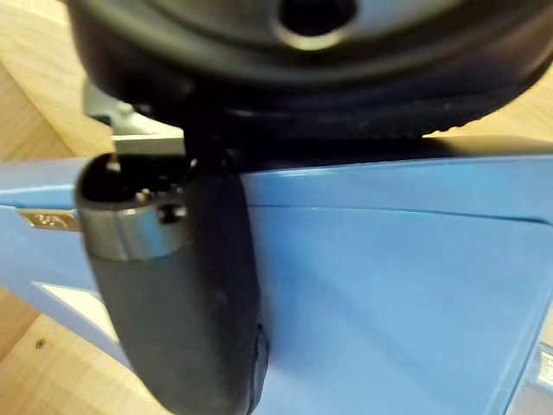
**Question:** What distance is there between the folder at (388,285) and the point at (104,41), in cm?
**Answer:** 8.5 cm.

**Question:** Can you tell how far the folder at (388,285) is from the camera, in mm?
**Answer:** 76 mm.

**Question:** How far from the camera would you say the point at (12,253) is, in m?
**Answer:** 0.130 m.

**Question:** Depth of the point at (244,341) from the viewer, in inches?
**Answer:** 2.9 in.

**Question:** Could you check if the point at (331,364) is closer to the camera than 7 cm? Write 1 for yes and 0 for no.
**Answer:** 0

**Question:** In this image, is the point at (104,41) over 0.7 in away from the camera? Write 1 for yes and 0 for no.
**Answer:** 1

